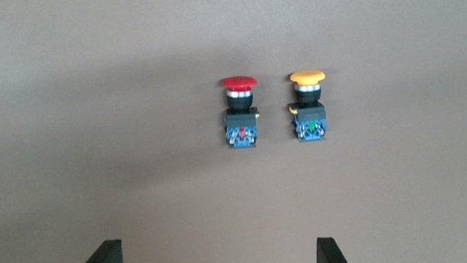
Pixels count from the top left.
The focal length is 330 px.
Image vertical correction to aim the fingers at the red-capped button at x=239, y=115: Up
fingertips → the orange-capped twin at x=308, y=110: 9.4 inches
the red-capped button at x=239, y=115 side-to-side offset relative to the gripper: Right by 0.4 inches
